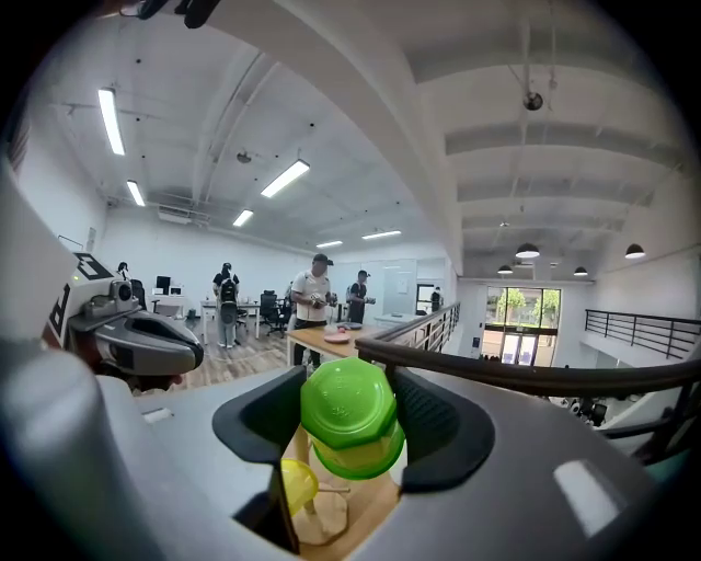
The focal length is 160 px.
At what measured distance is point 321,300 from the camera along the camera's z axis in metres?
1.992

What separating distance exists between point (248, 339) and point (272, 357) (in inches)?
45.28

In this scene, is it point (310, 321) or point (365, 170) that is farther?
point (365, 170)

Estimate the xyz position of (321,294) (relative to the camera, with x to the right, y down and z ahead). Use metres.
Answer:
(-0.360, 0.122, 2.047)

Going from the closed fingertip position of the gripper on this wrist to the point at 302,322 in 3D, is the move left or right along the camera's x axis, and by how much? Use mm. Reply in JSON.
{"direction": "left", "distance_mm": 580}

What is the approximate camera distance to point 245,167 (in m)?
2.738

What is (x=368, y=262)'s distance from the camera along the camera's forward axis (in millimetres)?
5760

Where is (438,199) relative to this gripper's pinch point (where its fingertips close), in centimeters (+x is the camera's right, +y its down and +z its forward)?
(91.1, -91.8, 136.3)

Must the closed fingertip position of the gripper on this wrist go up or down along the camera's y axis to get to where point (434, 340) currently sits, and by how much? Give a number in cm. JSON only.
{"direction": "down", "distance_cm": 68.8}

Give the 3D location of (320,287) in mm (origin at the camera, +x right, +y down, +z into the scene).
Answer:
(-373, 40, 2045)

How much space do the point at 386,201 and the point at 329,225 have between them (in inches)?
102.98

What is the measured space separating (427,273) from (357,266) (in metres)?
2.425

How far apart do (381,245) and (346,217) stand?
1554 mm

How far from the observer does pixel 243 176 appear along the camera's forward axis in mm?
3051

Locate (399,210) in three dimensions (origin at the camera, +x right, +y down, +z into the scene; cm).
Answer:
(148.0, -222.5, 465.3)

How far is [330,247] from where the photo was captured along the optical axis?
260.16 inches

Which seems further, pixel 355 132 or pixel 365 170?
pixel 365 170

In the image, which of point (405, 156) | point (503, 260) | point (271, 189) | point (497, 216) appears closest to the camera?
point (405, 156)

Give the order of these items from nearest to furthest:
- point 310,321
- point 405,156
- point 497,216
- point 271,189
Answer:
point 405,156 < point 310,321 < point 271,189 < point 497,216

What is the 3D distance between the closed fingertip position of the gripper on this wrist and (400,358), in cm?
55.4

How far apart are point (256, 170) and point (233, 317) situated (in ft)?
10.120

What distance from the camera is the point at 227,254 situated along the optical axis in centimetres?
459.7

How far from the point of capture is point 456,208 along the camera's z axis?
3472mm

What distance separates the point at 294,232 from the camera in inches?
242.21

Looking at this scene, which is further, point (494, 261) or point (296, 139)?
point (494, 261)

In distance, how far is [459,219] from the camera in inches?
157.37

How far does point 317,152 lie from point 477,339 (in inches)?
320.70
